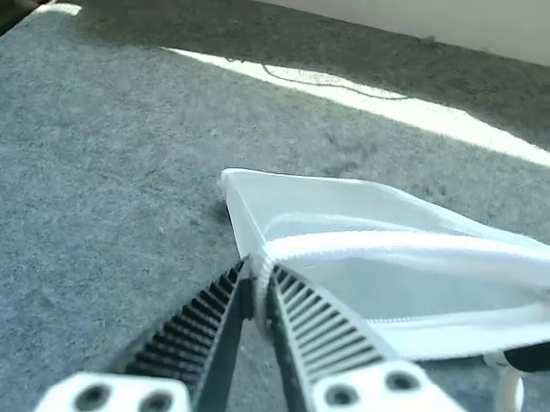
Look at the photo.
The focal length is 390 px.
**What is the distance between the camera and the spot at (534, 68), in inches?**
17.1 in

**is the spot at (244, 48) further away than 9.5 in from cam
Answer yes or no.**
yes

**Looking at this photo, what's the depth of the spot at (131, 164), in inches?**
14.2 in

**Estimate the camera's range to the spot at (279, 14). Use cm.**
49.0 cm

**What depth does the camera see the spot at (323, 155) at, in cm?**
36.6 cm

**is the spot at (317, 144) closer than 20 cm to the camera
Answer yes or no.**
no

